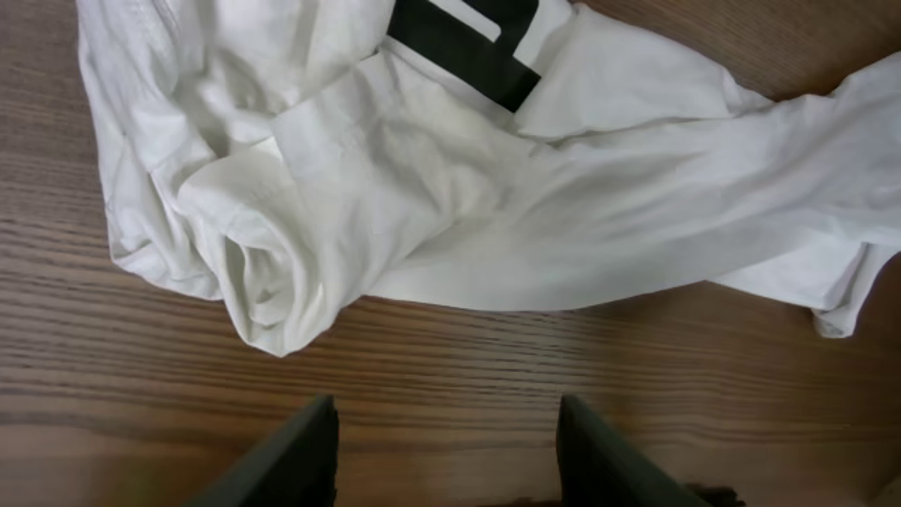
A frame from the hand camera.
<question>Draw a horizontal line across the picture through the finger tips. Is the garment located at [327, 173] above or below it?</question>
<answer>above</answer>
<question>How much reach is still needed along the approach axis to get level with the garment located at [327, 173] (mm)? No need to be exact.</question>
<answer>90mm</answer>
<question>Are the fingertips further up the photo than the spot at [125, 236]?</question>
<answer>no</answer>
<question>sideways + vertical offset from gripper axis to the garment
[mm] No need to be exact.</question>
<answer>left: 44mm, then up: 26mm</answer>
